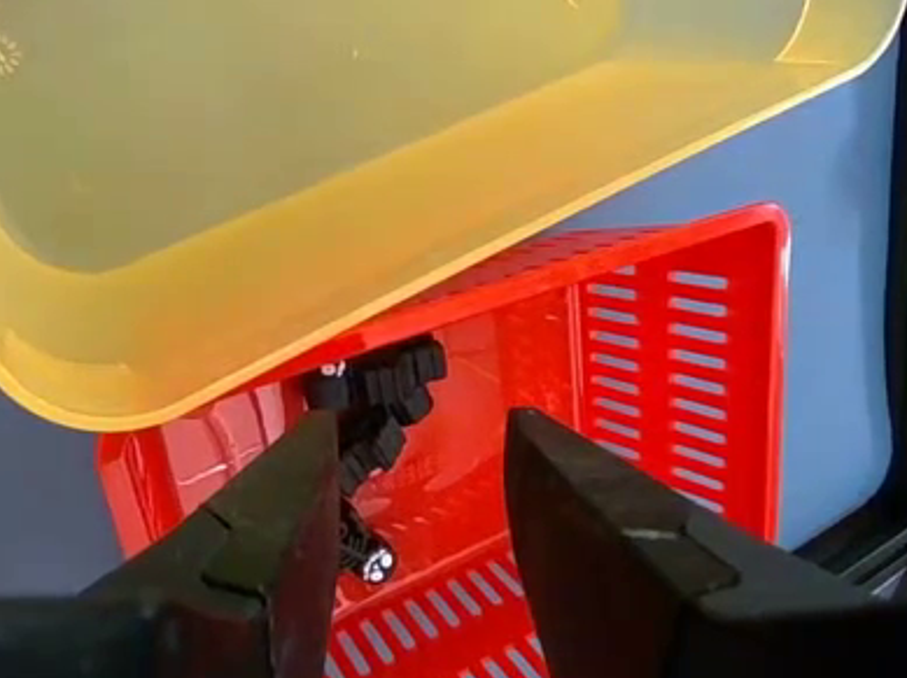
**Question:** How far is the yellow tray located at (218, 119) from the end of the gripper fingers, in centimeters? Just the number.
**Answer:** 9.1

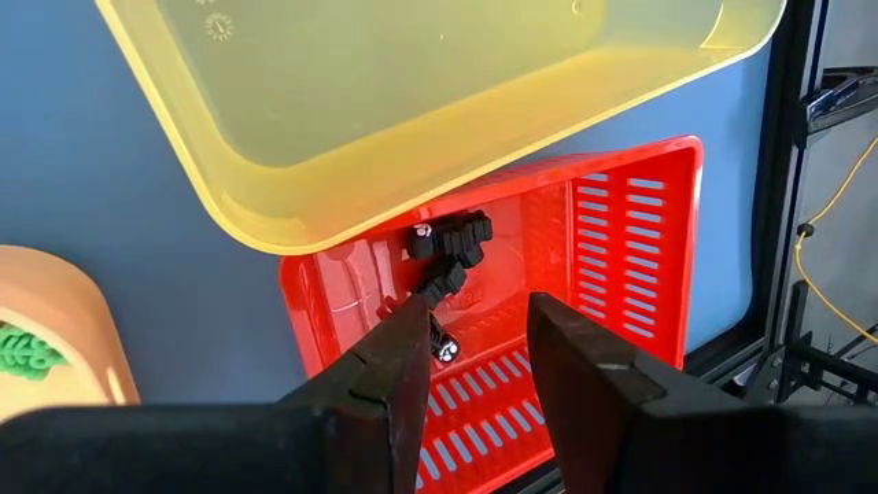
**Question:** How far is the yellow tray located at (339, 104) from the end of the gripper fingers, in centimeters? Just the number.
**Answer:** 9.2

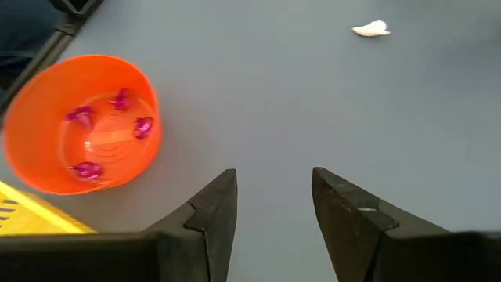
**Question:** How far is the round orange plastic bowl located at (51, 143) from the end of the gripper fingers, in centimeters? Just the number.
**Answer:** 22.1

